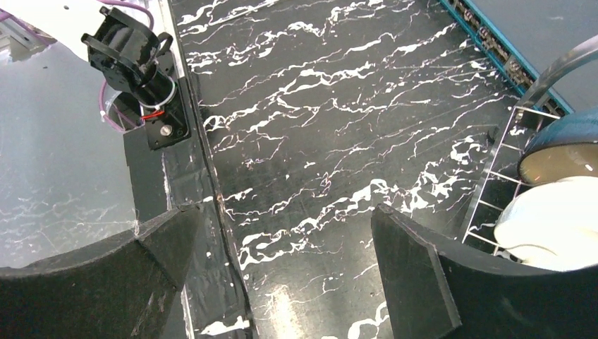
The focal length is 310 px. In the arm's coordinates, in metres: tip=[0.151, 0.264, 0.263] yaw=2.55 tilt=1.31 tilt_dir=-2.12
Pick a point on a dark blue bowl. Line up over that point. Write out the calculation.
Dark blue bowl: at (559, 157)
Going straight down, the gripper lands at: (328, 271)
Gap right in the picture ≈ 0.219 m
Gap up in the picture ≈ 0.075 m
Picture right, in the arm's axes = (cos(yaw), sin(yaw)) = (cos(2.55), sin(2.55)) = (-0.830, 0.558)
Picture up, in the arm's axes = (-sin(yaw), cos(yaw)) = (-0.558, -0.830)
Move = gap right × picture right + gap up × picture up = 0.219 × (-0.830, 0.558) + 0.075 × (-0.558, -0.830) = (-0.224, 0.060) m
New position = tip + move = (0.151, 0.264) + (-0.224, 0.060) = (-0.073, 0.324) m
Distance to move = √((-0.224)² + 0.060²) = 0.232 m
Lined up before the move (within 0.02 m)? 0.232 ≥ 0.02, so no
